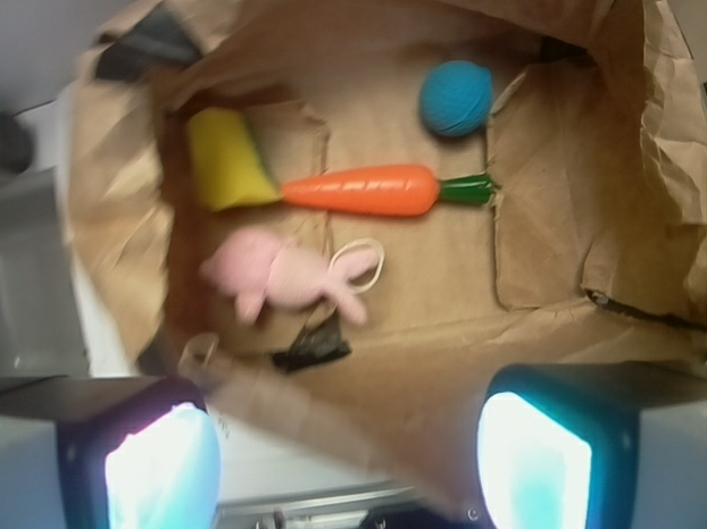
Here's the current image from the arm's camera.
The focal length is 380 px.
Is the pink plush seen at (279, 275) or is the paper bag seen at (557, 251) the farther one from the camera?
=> The paper bag
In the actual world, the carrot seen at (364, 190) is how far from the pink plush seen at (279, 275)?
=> 68 millimetres
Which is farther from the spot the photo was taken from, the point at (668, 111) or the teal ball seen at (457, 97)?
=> The teal ball seen at (457, 97)
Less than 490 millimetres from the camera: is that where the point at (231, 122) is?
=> Yep
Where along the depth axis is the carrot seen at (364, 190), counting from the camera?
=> 212 millimetres
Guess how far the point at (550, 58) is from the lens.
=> 220 millimetres
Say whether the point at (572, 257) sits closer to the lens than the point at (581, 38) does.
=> Nope
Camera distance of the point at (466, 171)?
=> 233 millimetres
